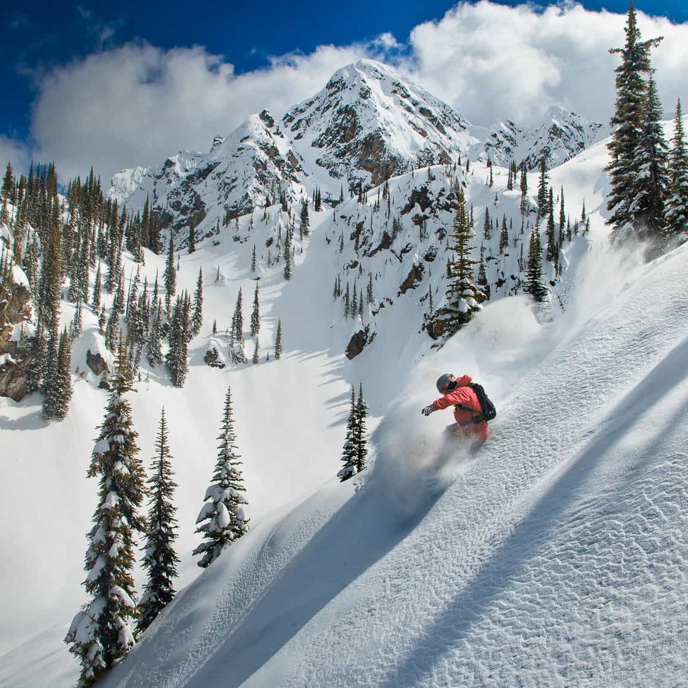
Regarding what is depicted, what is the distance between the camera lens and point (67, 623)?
32969 mm

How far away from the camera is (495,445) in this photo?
24.3 ft

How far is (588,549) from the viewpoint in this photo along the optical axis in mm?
3736

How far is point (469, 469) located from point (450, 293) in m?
14.2

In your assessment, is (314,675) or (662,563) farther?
(314,675)

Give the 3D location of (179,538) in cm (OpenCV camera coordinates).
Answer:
(-1803, 2129, 4544)

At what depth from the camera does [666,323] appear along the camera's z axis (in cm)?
697

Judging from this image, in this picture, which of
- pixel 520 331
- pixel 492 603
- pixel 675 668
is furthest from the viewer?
pixel 520 331

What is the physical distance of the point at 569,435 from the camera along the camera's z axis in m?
6.02

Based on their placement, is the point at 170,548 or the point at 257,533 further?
the point at 170,548

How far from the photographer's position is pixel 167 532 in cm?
2161

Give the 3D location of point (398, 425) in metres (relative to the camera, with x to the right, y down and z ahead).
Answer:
(1.25, 1.90, 9.61)

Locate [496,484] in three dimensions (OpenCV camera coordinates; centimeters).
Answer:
(227, 210, 618)

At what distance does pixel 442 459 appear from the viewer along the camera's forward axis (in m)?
8.25

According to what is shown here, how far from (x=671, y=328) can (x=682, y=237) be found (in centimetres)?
1651

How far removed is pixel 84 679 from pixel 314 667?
17046 millimetres

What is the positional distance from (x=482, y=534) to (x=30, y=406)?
75.4m

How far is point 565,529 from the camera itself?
414 cm

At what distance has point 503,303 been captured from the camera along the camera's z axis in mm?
12758

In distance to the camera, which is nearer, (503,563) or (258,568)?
(503,563)

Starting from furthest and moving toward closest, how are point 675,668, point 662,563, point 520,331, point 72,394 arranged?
point 72,394
point 520,331
point 662,563
point 675,668

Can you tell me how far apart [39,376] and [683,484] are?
79.7 meters

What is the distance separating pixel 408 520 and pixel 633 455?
13.7ft
